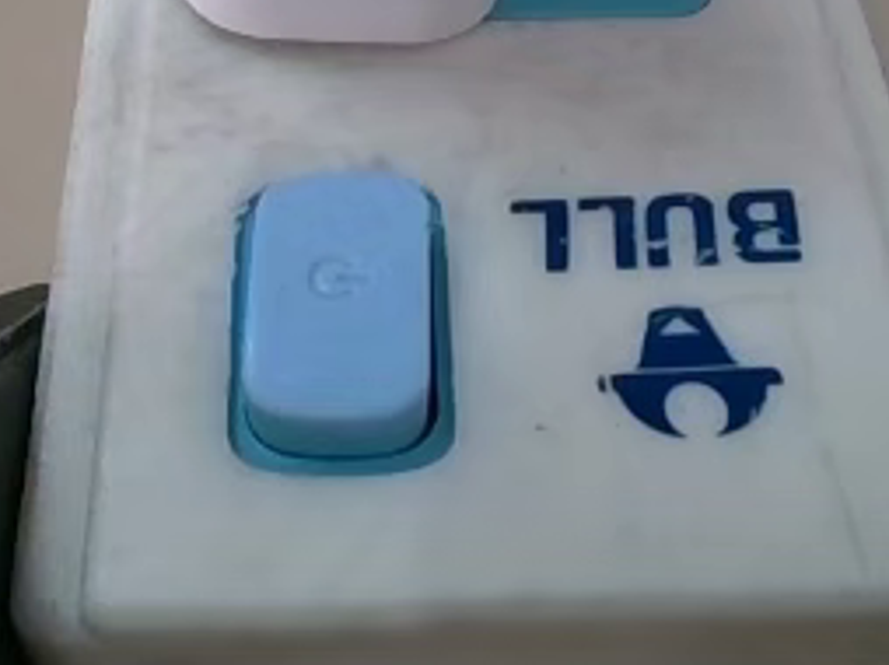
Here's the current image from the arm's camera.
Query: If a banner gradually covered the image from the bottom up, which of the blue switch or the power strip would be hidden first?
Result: the power strip
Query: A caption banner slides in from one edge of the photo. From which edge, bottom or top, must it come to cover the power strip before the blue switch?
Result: bottom
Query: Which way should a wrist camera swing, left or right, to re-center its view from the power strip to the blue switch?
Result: left
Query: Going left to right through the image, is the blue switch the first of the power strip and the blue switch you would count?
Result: yes
